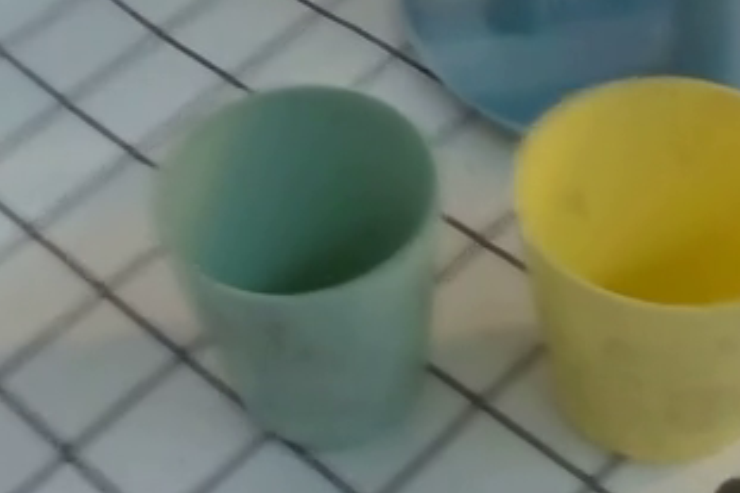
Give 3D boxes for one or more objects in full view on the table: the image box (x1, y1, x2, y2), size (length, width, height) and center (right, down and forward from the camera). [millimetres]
green cup: [155, 88, 438, 448]; [77, 76, 100]; [-17, 15, 426] mm

